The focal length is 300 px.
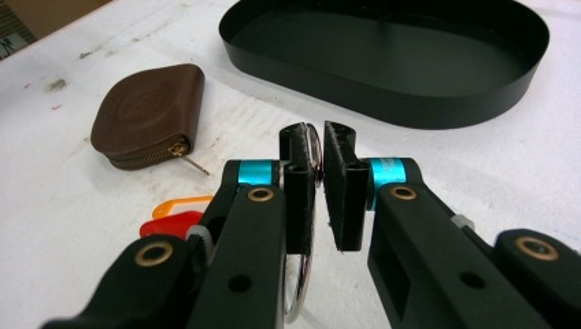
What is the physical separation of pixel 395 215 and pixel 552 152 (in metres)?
0.180

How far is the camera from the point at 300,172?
84 mm

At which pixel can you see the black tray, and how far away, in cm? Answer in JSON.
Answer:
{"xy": [382, 55], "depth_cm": 27.3}

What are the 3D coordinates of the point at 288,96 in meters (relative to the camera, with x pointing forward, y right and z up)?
(0.263, -0.002, 0.059)

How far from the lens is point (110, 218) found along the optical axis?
0.215m

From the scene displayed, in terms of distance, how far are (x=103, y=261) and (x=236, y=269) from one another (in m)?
0.189

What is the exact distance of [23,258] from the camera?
208 millimetres

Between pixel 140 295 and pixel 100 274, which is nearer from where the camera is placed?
pixel 140 295

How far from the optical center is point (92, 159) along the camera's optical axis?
10.28 inches

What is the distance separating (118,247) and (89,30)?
1.382 ft

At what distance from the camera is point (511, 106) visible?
206 millimetres

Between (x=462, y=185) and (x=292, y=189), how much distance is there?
14.0cm

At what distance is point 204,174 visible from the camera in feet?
0.735

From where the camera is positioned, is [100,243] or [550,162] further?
[100,243]

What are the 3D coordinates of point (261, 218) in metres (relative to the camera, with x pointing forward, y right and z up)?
(0.065, -0.006, -0.012)

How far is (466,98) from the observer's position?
0.605 feet

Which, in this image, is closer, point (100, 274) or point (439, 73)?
point (100, 274)

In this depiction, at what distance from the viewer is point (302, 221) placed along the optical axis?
8.5 cm
